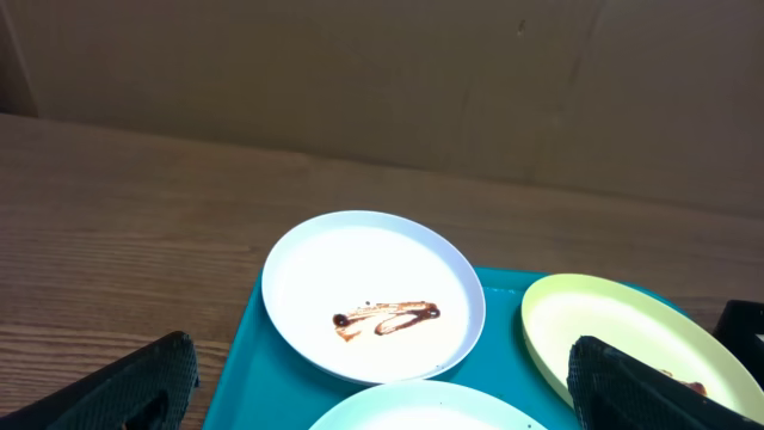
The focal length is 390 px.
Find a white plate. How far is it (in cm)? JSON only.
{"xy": [356, 257], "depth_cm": 37.0}
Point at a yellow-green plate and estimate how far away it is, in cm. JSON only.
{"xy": [577, 305], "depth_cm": 38.1}
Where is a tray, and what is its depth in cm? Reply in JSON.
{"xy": [275, 394], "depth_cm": 25.5}
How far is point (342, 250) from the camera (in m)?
0.37
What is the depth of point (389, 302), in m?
0.34
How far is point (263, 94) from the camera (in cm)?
55.0
